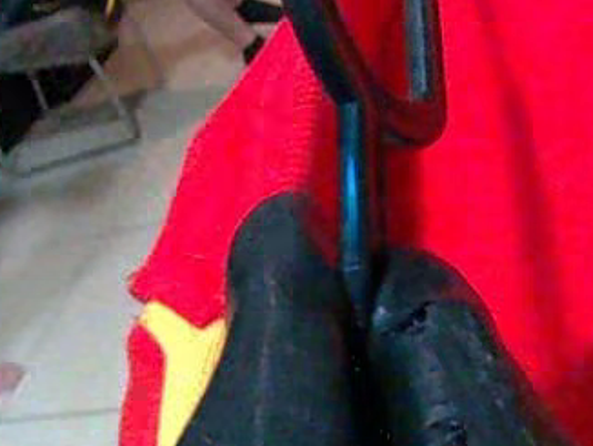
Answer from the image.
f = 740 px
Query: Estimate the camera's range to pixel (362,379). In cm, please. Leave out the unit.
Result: 7.5
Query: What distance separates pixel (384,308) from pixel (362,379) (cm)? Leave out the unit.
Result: 0.8
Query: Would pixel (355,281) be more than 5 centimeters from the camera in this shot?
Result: Yes
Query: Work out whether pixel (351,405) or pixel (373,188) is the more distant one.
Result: pixel (373,188)
